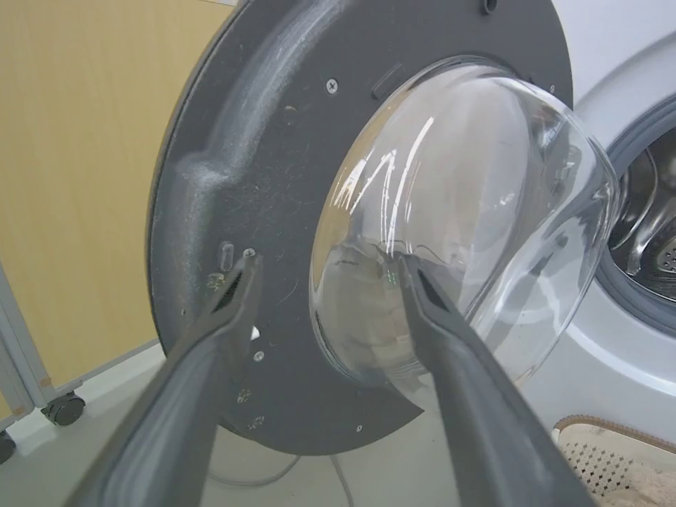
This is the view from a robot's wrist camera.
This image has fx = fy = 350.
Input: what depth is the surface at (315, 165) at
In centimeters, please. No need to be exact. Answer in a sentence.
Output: The surface at (315, 165) is at a depth of 21 cm.
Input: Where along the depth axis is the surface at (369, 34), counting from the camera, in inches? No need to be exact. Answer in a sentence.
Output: From the viewpoint of this photo, the surface at (369, 34) is 8 in away.
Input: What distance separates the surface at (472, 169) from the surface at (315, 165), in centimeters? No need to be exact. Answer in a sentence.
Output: The 3D distance between the surface at (472, 169) and the surface at (315, 165) comes to 10 cm.
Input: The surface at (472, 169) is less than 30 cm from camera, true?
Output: yes
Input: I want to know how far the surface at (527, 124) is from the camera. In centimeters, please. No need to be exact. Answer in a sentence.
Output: The distance from the camera to the surface at (527, 124) is 23 cm.
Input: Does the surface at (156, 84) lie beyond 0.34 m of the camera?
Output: yes
